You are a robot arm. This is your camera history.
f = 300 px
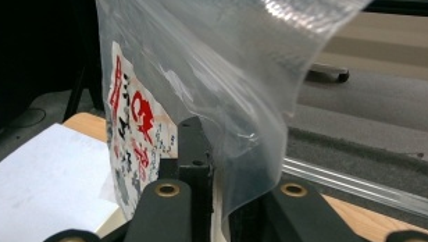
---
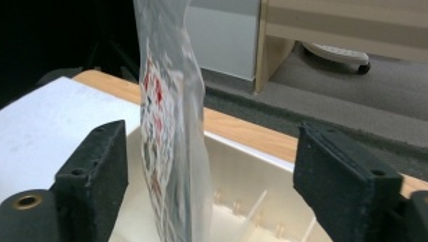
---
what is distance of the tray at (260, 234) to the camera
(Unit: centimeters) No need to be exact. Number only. 32
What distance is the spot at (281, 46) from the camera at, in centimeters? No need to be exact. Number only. 172
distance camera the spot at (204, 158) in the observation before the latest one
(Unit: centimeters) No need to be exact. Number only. 8
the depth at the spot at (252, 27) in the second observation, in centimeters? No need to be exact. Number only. 140
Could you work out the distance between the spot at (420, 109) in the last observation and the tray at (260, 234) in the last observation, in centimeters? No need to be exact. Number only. 149
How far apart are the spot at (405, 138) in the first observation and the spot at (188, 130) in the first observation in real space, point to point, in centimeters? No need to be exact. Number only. 159
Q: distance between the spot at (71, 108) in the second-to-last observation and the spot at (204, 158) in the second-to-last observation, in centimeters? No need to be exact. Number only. 164
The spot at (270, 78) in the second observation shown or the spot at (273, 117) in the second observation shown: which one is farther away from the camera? spot at (270, 78) in the second observation shown
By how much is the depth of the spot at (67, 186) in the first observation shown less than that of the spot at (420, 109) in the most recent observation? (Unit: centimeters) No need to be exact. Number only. 100
